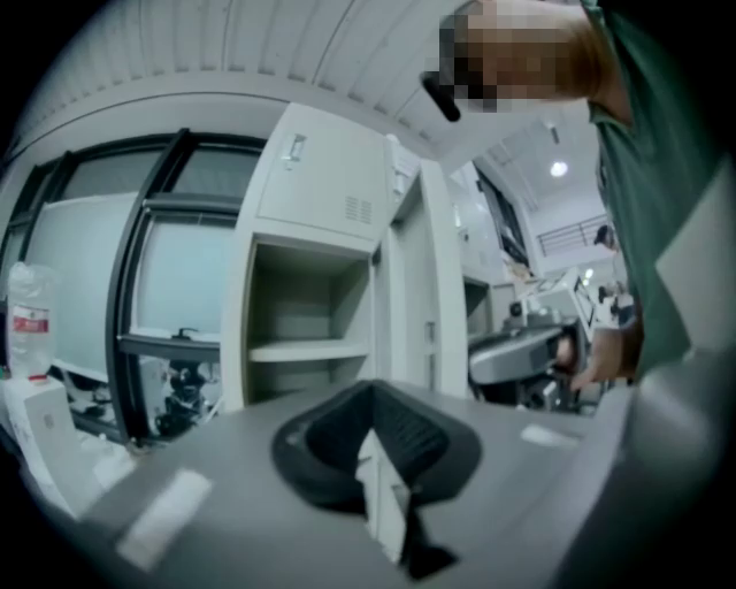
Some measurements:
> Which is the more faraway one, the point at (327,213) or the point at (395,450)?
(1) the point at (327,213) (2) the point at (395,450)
1
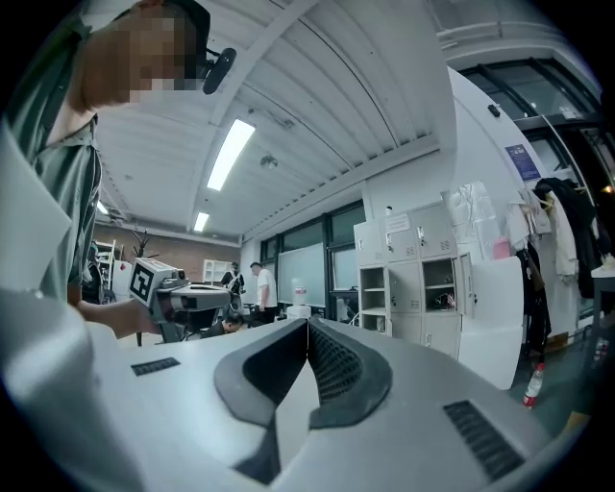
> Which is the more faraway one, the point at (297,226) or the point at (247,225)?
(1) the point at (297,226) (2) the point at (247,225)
2
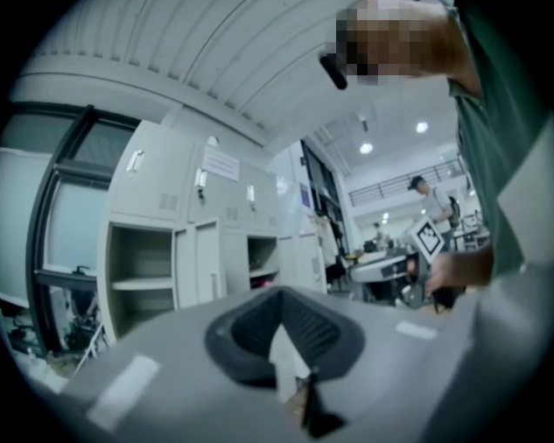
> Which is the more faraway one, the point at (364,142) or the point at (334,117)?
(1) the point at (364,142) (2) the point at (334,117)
1
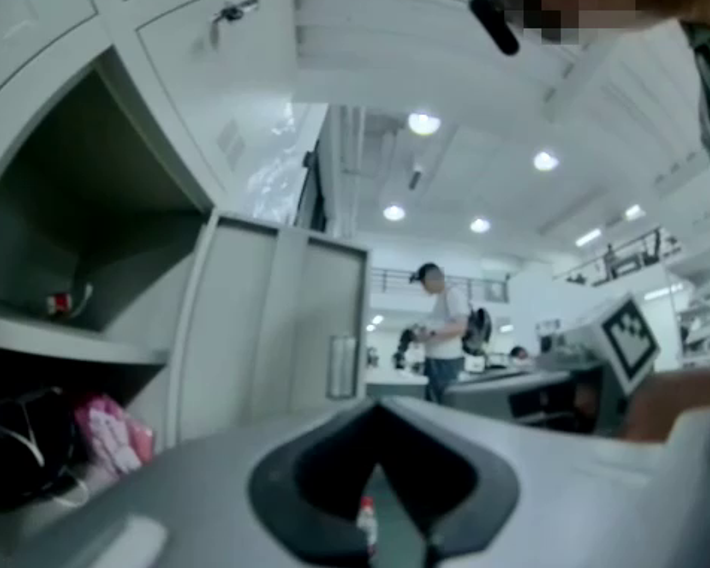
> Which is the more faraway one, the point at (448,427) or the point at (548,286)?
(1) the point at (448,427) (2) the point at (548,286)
2
